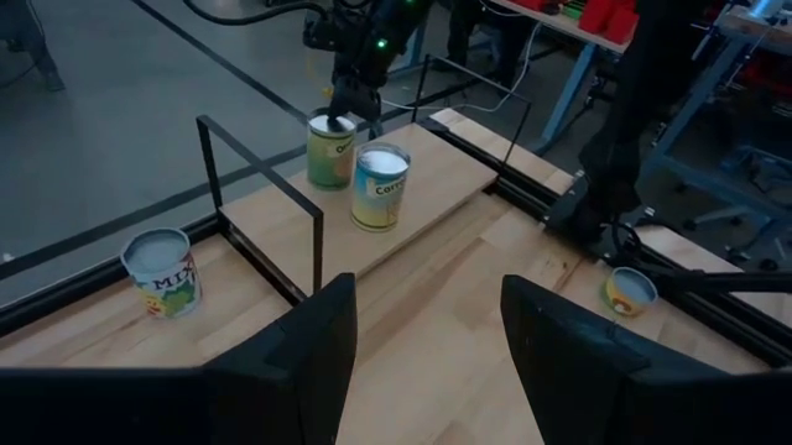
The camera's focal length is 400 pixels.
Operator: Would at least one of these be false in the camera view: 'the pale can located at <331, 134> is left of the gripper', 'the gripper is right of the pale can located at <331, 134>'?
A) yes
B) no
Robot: B) no
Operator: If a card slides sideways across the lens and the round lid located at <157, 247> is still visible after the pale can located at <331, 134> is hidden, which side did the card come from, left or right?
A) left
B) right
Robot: B) right
